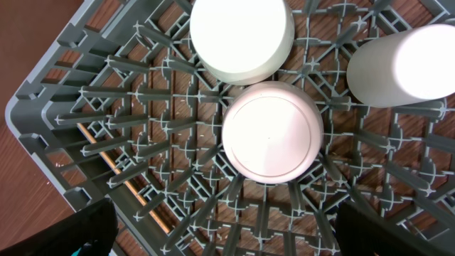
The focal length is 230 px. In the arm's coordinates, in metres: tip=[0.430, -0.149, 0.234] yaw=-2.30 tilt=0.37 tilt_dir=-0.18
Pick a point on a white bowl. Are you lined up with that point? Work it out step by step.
White bowl: pixel (272, 134)
Going straight down, the gripper lands at: (253, 144)
Offset right in the picture ≈ 0.018 m
Offset up in the picture ≈ 0.011 m
Picture right, in the arm's axes = (cos(yaw), sin(yaw)) = (cos(-2.30), sin(-2.30)) = (-0.666, -0.746)
Picture up, in the arm's axes = (-sin(yaw), cos(yaw)) = (0.746, -0.666)
Move = offset right × picture right + offset up × picture up = 0.018 × (-0.666, -0.746) + 0.011 × (0.746, -0.666) = (-0.004, -0.021) m
Target = tip + move = (0.430, -0.149) + (-0.004, -0.021) = (0.426, -0.170) m
Length of the move = √((-0.004)² + (-0.021)²) = 0.021 m
Lined up (within 0.02 m)? 0.021 ≥ 0.02, so no
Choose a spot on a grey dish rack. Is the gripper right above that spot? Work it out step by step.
Grey dish rack: pixel (59, 107)
Going straight down, the gripper lands at: (253, 144)
Offset right in the picture ≈ -0.301 m
Offset up in the picture ≈ 0.032 m
Picture right, in the arm's axes = (cos(yaw), sin(yaw)) = (cos(-2.30), sin(-2.30)) = (-0.666, -0.746)
Picture up, in the arm's axes = (-sin(yaw), cos(yaw)) = (0.746, -0.666)
Move = offset right × picture right + offset up × picture up = -0.301 × (-0.666, -0.746) + 0.032 × (0.746, -0.666) = (0.224, 0.203) m
Target = tip + move = (0.430, -0.149) + (0.224, 0.203) = (0.654, 0.054) m
Length of the move = √(0.224² + 0.203²) = 0.302 m
Lined up (within 0.02 m)? 0.302 ≥ 0.02, so no
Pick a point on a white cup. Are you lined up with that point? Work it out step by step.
White cup: pixel (240, 28)
Going straight down, the gripper lands at: (253, 144)
Offset right in the picture ≈ -0.015 m
Offset up in the picture ≈ 0.115 m
Picture right, in the arm's axes = (cos(yaw), sin(yaw)) = (cos(-2.30), sin(-2.30)) = (-0.666, -0.746)
Picture up, in the arm's axes = (-sin(yaw), cos(yaw)) = (0.746, -0.666)
Move = offset right × picture right + offset up × picture up = -0.015 × (-0.666, -0.746) + 0.115 × (0.746, -0.666) = (0.096, -0.065) m
Target = tip + move = (0.430, -0.149) + (0.096, -0.065) = (0.526, -0.214) m
Length of the move = √(0.096² + (-0.065)²) = 0.116 m
Lined up (within 0.02 m)? 0.116 ≥ 0.02, so no
